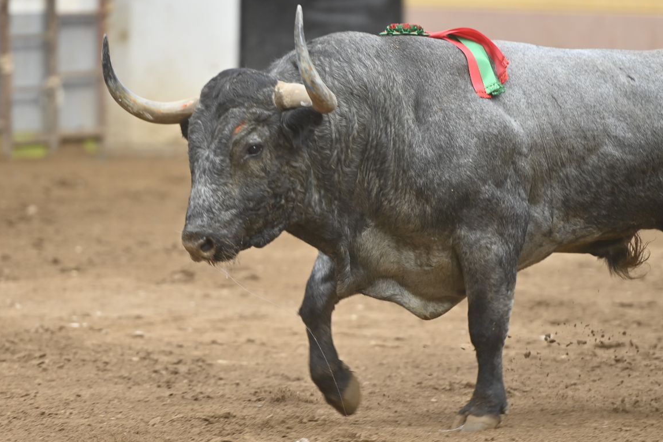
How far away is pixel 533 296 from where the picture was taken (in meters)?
16.8

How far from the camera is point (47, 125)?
27.2 metres

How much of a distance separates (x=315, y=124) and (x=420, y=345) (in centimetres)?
450

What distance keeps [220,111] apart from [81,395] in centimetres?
220

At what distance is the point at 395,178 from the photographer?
10364 millimetres

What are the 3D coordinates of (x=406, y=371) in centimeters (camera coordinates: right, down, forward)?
(37, 73, 1304)

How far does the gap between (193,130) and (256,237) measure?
0.49m

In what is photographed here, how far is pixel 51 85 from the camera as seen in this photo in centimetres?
2681

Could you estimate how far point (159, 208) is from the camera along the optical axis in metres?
22.7

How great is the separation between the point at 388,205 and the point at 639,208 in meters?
1.35

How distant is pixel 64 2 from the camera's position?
2693 centimetres

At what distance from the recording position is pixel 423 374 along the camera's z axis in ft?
42.4

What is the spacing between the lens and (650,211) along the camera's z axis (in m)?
11.3

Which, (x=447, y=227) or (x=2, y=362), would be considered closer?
(x=447, y=227)

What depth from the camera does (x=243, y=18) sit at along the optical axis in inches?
1130

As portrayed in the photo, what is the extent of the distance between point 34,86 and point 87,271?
9.43 m

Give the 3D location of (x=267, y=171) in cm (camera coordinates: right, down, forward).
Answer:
(-24, -18, 993)

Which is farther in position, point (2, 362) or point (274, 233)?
point (2, 362)

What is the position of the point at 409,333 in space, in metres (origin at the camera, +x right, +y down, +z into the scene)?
(0.44, 0.63, 14.93)

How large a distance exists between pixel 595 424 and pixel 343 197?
1.50 m
